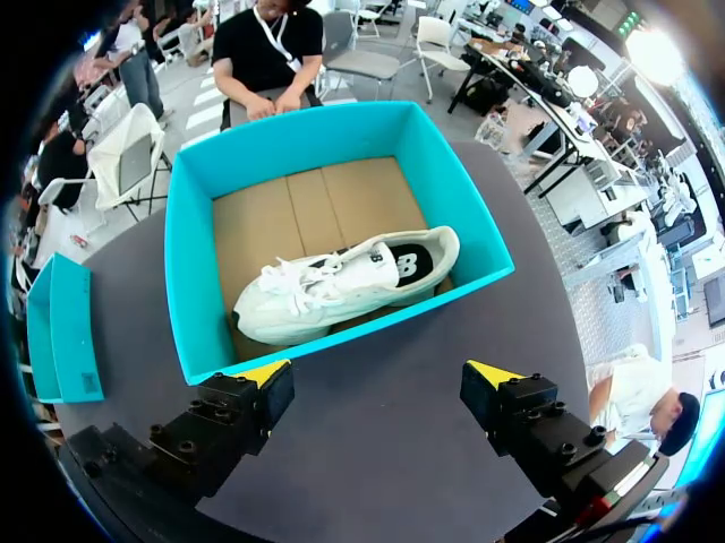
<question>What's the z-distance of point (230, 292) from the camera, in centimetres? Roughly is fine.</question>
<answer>~31 cm</answer>
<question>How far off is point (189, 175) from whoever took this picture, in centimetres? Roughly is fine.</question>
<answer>~24 cm</answer>
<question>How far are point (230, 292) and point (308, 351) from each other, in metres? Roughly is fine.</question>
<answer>~0.21 m</answer>
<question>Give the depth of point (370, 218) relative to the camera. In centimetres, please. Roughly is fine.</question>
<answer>~38 cm</answer>
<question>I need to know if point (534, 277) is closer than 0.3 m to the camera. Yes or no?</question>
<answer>No</answer>
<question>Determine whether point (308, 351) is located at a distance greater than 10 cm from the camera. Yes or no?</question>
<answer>Yes</answer>
